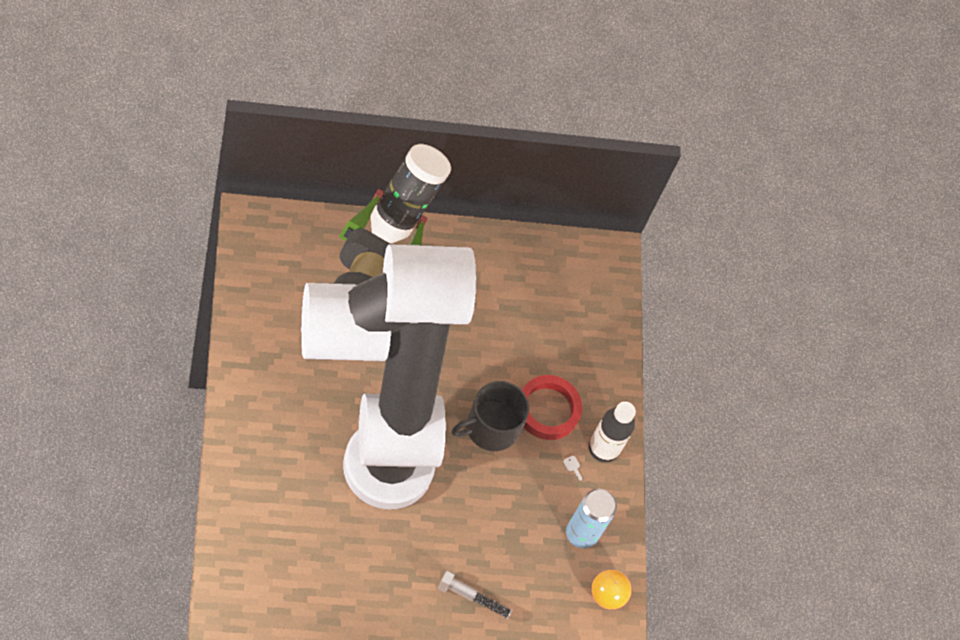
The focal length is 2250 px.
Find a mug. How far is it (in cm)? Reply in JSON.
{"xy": [495, 416], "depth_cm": 360.5}
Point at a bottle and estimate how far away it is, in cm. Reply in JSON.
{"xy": [409, 193], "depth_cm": 343.9}
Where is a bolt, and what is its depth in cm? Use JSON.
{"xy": [471, 594], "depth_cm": 344.9}
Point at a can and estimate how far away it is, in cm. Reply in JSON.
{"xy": [591, 518], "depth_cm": 342.2}
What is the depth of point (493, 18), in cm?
496.8
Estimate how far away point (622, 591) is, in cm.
346.3
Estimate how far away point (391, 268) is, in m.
3.137
